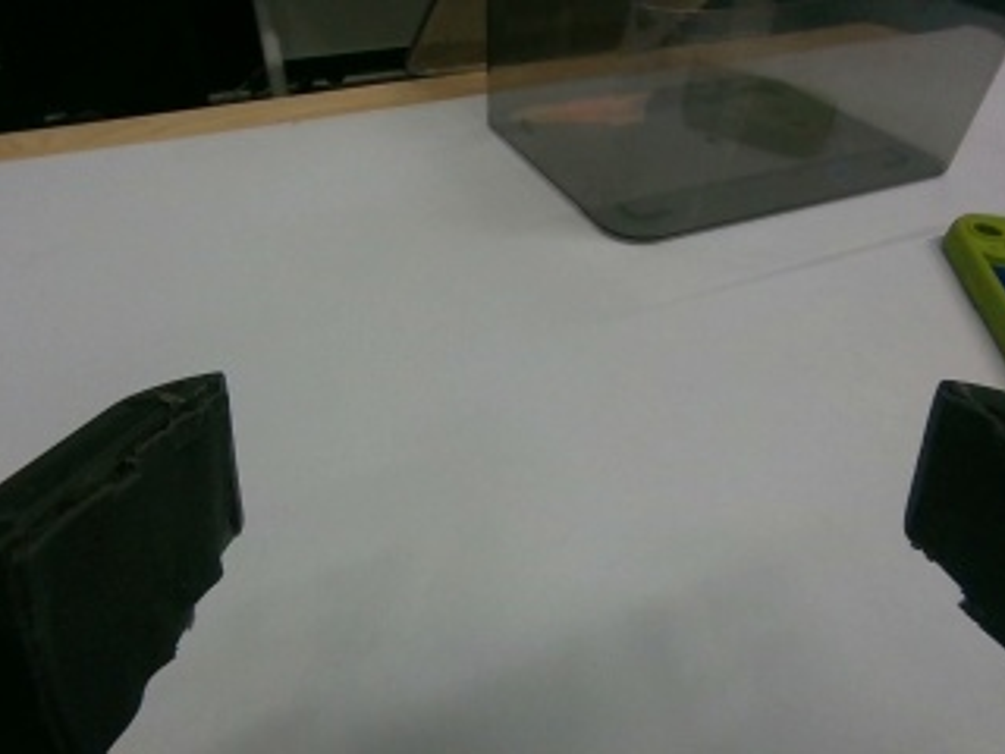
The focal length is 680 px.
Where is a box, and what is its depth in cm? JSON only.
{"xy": [705, 114], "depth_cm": 27.5}
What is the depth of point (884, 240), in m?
0.32
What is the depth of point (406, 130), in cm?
39.3
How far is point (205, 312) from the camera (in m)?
0.26
